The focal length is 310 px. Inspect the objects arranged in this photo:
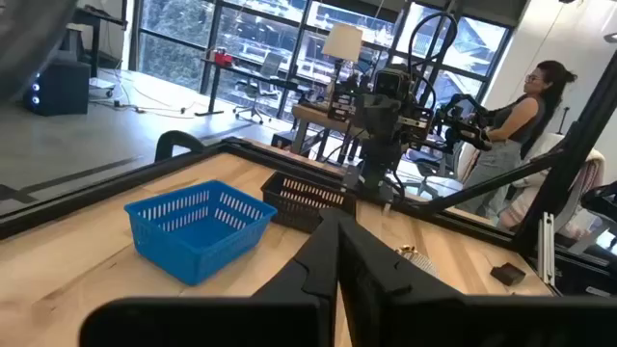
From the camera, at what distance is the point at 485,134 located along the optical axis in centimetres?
176.4

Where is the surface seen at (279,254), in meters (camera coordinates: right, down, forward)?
(-0.043, 0.108, 0.430)

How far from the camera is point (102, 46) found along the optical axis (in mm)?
4225

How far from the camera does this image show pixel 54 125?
8.975 ft

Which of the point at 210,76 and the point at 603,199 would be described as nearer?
the point at 603,199

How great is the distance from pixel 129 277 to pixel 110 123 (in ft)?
11.40

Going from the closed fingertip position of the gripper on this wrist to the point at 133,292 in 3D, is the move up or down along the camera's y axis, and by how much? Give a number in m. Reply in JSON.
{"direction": "down", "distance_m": 0.093}

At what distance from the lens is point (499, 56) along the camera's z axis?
12.667 ft

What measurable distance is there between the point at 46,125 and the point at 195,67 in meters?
2.49

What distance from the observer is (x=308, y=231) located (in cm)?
50.6

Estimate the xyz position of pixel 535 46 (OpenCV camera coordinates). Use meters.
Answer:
(2.632, -1.521, 3.613)

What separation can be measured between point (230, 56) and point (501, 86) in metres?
3.60

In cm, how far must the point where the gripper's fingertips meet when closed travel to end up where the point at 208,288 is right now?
27.3

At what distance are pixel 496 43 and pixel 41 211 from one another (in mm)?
4698

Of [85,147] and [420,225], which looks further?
[85,147]

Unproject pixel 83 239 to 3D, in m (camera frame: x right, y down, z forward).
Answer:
(-0.256, 0.071, 0.348)

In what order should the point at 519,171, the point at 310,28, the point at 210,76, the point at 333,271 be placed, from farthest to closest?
the point at 210,76 → the point at 310,28 → the point at 519,171 → the point at 333,271

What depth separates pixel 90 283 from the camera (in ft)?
0.97

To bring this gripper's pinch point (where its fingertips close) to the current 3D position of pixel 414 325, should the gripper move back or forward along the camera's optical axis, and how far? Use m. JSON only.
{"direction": "back", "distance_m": 0.063}

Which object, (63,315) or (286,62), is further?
(286,62)

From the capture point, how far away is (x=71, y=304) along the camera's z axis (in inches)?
10.61

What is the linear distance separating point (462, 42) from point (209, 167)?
430.1cm

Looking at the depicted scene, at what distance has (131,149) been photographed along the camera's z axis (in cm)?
274.2

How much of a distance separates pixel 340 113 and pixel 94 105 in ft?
10.29

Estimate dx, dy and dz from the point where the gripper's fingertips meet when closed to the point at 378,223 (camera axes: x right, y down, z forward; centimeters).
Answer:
(12.6, 7.4, 51.9)

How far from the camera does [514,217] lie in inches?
77.94

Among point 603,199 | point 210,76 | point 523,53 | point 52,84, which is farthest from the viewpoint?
point 210,76
